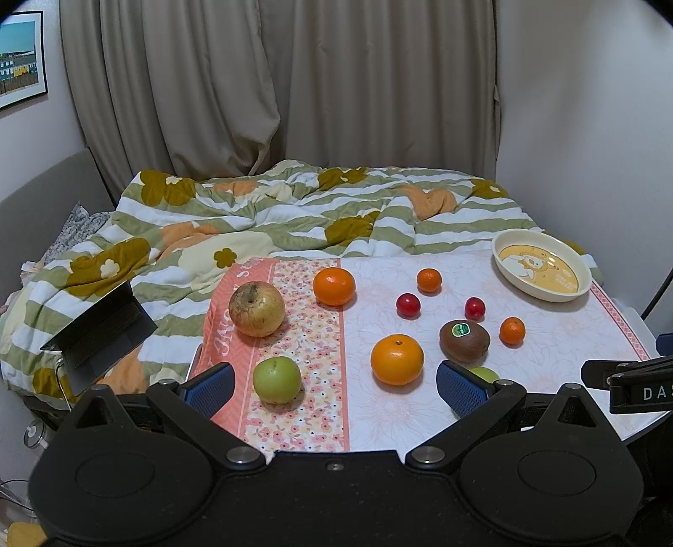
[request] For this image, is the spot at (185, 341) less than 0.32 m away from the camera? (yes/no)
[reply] No.
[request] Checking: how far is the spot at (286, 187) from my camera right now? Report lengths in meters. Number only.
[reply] 1.197
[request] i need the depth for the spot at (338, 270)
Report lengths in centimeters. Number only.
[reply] 44.0
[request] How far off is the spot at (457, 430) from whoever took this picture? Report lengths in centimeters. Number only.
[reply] 7.1
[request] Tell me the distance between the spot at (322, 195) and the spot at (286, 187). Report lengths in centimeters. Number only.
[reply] 14.7
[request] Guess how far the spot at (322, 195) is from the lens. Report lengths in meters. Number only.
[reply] 1.201
